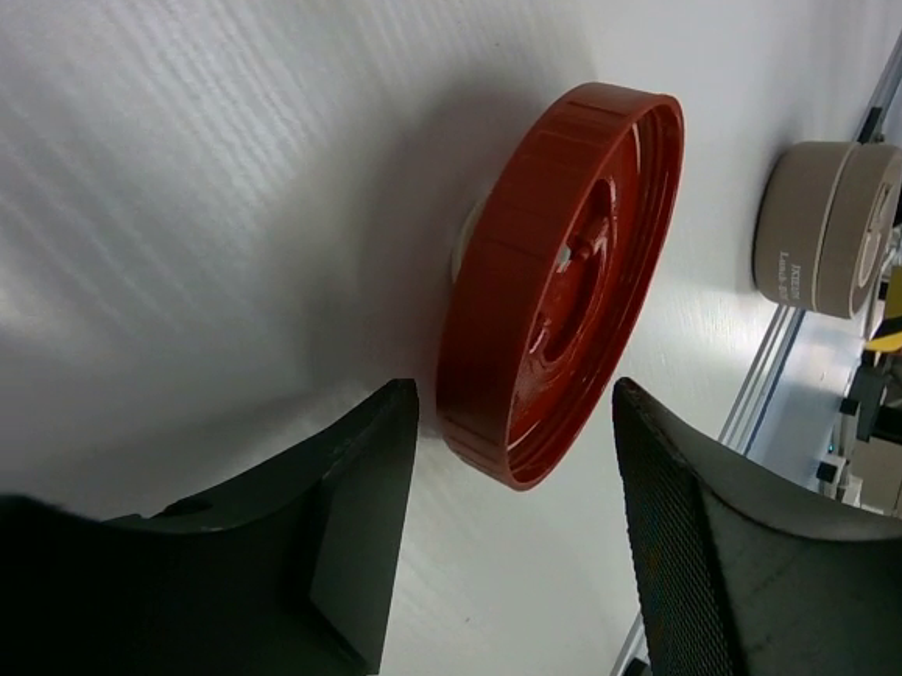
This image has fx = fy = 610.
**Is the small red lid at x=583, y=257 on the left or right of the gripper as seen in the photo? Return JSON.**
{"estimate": "right"}

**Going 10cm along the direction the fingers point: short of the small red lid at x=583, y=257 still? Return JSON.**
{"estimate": false}

